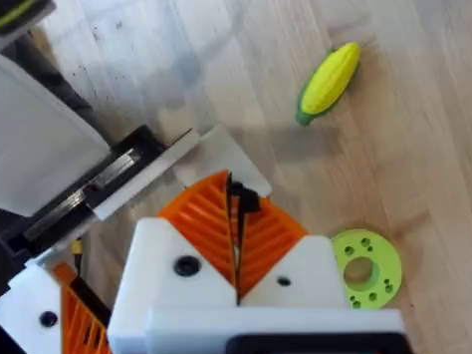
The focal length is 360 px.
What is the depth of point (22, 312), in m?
0.21
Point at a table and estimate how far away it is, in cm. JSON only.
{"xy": [465, 150], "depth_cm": 38.7}
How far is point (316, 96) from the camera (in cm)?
35.1
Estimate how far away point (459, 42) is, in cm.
37.5
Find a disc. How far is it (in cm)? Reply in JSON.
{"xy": [365, 268], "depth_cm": 39.8}
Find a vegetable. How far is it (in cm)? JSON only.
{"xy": [328, 81], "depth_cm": 34.8}
